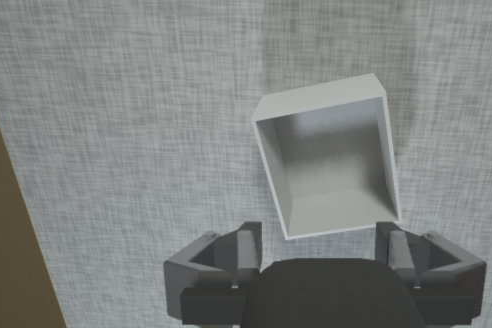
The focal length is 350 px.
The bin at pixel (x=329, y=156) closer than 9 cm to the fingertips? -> no
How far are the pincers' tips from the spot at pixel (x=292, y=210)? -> 17.8 cm
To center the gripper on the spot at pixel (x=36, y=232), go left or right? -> left
